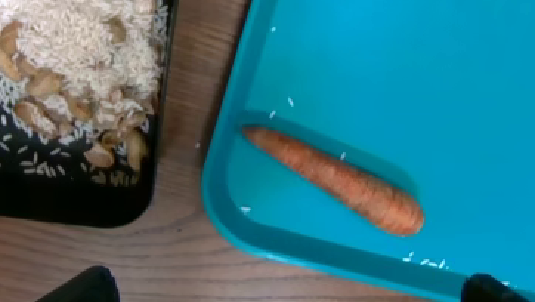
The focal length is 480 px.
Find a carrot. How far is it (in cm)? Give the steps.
Location: (364, 193)
Endpoints: (254, 128), (420, 227)
Apparent span = √((420 − 254)² + (227 − 128)²) = 193 px
True span ≈ 11.8 cm
Depth = focal length × true span ÷ apparent span = 480 × 11.8 ÷ 193 = 29.3 cm
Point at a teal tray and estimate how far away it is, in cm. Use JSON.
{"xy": [501, 39], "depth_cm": 29.6}
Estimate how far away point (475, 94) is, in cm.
30.2
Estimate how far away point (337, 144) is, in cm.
30.0
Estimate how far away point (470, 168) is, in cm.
31.2
